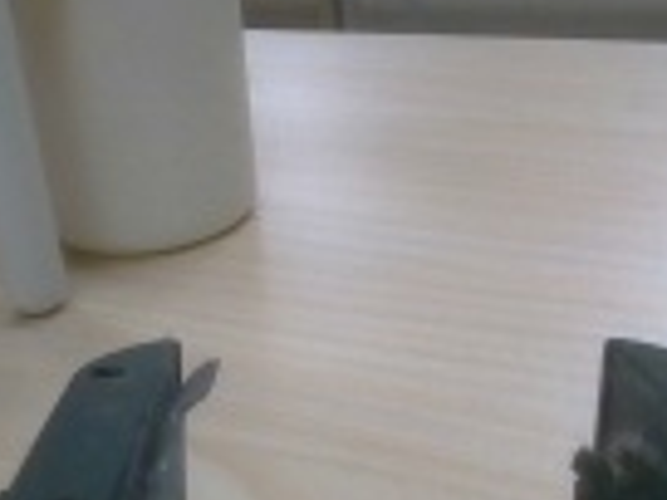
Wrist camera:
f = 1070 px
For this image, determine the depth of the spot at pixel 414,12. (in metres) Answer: 1.486 m
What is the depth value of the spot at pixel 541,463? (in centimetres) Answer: 21.5 cm
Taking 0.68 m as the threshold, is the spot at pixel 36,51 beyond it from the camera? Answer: No
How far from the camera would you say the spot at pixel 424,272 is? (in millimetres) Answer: 298 mm
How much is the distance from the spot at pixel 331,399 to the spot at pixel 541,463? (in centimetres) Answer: 5.2 cm
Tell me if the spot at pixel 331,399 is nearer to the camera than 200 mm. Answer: No
